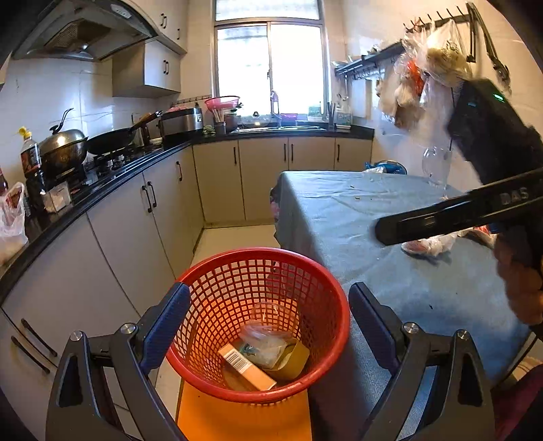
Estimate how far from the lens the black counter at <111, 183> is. 54.2 centimetres from the camera.
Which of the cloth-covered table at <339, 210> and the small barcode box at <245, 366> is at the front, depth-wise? The small barcode box is the nearer one.
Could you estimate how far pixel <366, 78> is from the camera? 129.2 centimetres from the camera.
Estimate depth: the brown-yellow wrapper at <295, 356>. 25.7 centimetres or so.
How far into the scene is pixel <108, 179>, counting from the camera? Looks like 54.6 centimetres.
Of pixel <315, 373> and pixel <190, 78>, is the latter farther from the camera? Yes
